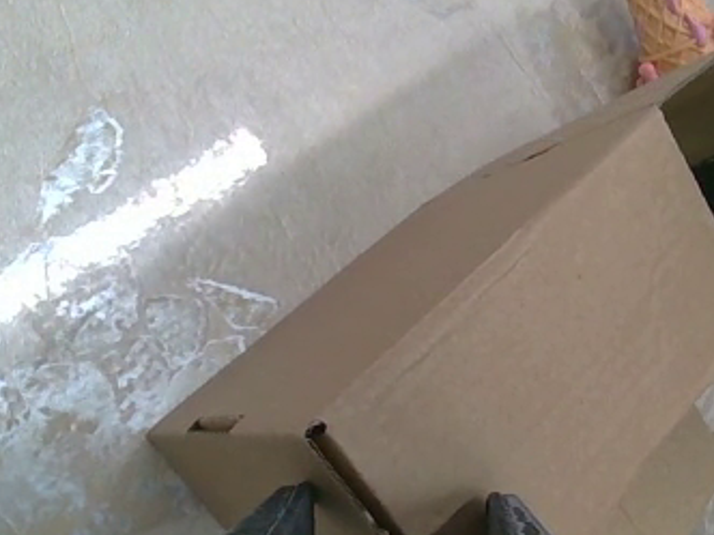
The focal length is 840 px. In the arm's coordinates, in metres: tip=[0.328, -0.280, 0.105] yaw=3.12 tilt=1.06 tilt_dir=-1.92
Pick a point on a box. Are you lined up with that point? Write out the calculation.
Box: at (527, 338)
Spot straight below the gripper: (397, 506)
Error right in the picture ≈ 0.021 m
Error up in the picture ≈ 0.030 m
Picture right, in the arm's axes = (cos(yaw), sin(yaw)) = (cos(3.12), sin(3.12)) = (-1.000, 0.022)
Picture up, in the arm's axes = (-sin(yaw), cos(yaw)) = (-0.022, -1.000)
Move = error right · picture right + error up · picture up = 0.021 · (-1.000, 0.022) + 0.030 · (-0.022, -1.000) = (-0.022, -0.030) m
New position = tip + move = (0.328, -0.280) + (-0.022, -0.030) = (0.306, -0.310) m
Distance to move = √((-0.022)² + (-0.030)²) = 0.037 m
Lined up (within 0.02 m)? 0.037 ≥ 0.02, so no
